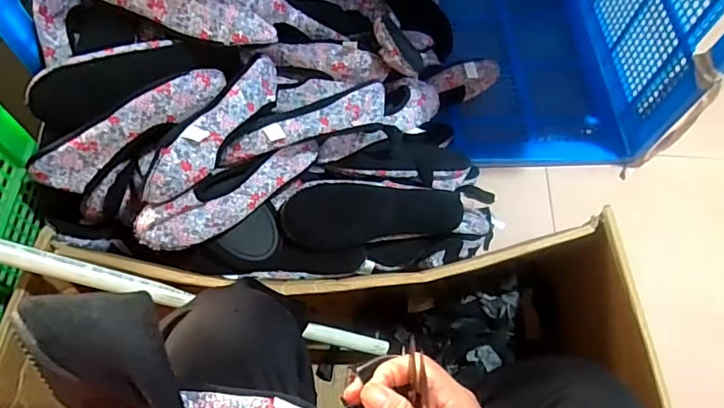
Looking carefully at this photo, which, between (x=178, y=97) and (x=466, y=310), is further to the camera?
(x=466, y=310)

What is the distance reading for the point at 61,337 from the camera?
0.293 metres

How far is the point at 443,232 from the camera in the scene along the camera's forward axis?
0.764m

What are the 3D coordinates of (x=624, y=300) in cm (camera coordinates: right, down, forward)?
(32.1, 11.8, 61.3)

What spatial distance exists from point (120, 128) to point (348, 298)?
0.456 metres

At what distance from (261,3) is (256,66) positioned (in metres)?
0.111

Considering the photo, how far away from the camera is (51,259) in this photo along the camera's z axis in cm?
55.9

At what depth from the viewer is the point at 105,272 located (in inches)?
23.21

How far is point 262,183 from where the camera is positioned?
67.6cm

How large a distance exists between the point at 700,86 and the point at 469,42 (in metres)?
0.473

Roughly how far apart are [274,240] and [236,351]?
0.995 ft

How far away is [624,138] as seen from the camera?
1046mm

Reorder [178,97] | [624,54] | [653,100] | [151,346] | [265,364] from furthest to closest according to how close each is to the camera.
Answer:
[624,54] > [653,100] > [178,97] > [265,364] > [151,346]

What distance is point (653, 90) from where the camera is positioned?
3.166 feet

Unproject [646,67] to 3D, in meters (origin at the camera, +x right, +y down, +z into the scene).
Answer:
(0.557, -0.266, 0.987)

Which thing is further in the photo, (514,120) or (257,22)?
(514,120)

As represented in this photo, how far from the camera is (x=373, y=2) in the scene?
109.0cm

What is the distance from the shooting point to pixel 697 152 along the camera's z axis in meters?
1.307

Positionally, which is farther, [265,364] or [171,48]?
[171,48]

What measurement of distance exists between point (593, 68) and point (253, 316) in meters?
1.044

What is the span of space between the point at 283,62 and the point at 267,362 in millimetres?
489

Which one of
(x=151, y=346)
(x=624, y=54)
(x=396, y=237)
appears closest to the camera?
(x=151, y=346)

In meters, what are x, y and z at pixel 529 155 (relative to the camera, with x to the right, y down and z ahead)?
(0.334, -0.096, 1.009)
